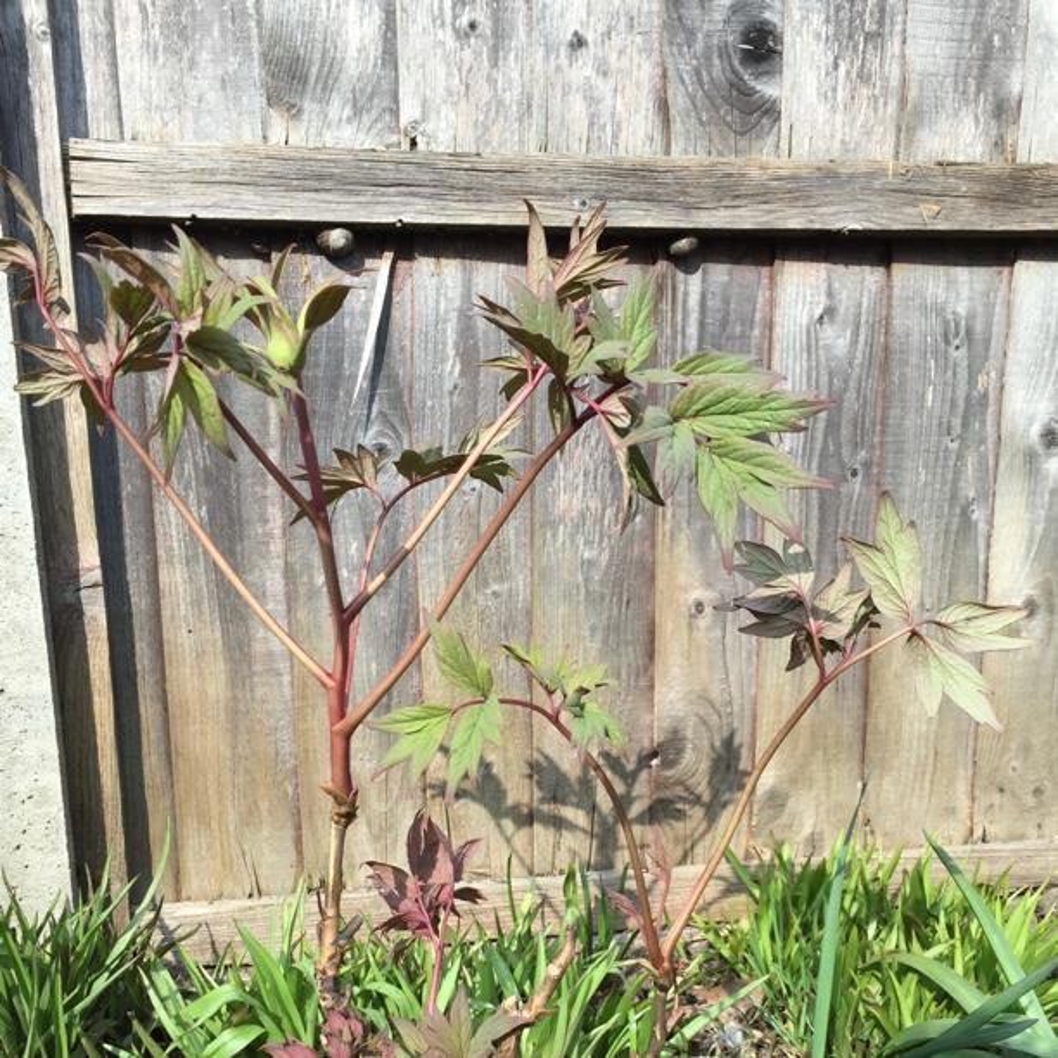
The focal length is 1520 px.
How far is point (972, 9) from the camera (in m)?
1.98
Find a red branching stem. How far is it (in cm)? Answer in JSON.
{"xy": [334, 600], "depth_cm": 150.9}
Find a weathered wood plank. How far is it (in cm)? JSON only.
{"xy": [462, 524], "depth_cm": 200.2}
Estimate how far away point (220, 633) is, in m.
1.99
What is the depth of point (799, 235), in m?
1.99
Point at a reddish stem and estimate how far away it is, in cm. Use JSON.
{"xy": [184, 507], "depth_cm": 147.5}
